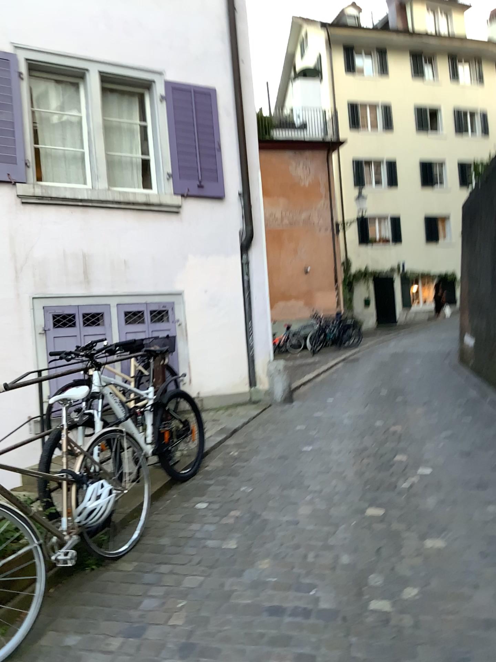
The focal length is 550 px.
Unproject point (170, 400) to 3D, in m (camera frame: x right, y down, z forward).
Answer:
(-0.58, 0.58, 4.16)

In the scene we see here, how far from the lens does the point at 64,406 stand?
9.65ft

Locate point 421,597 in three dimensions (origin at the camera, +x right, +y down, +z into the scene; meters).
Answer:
(0.76, 1.20, 2.42)

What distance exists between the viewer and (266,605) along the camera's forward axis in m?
2.43

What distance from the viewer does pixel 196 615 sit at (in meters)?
2.37

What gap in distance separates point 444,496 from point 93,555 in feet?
7.10

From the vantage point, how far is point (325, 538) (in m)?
3.05

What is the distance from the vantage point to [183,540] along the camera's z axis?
3117 mm

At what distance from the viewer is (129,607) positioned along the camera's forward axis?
2453mm

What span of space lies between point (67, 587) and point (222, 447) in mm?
2371

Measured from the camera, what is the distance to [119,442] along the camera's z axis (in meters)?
3.21

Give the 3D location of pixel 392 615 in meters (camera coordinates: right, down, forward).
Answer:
(0.61, 1.21, 2.29)

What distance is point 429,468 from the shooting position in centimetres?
405

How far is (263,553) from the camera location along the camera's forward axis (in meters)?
2.91
